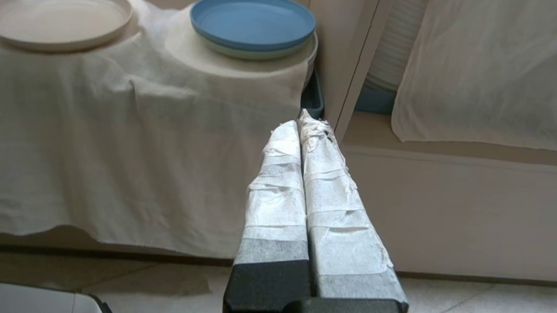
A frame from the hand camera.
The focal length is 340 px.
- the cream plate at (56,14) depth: 498 mm
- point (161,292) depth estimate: 715 mm
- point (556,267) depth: 753 mm
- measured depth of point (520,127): 563 mm
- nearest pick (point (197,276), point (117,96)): point (117,96)
